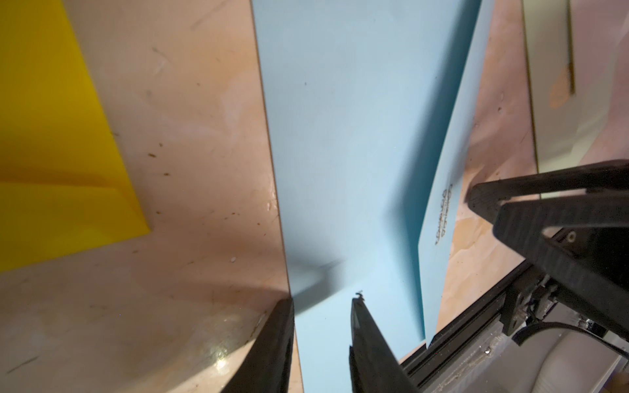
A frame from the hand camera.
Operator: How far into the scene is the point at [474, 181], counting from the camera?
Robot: 139 mm
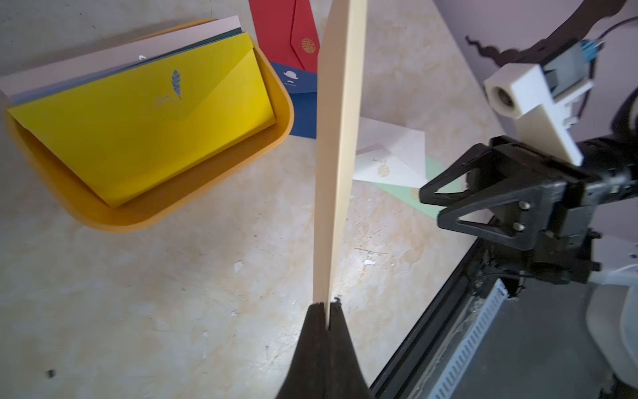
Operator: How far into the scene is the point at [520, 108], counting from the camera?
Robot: 165 mm
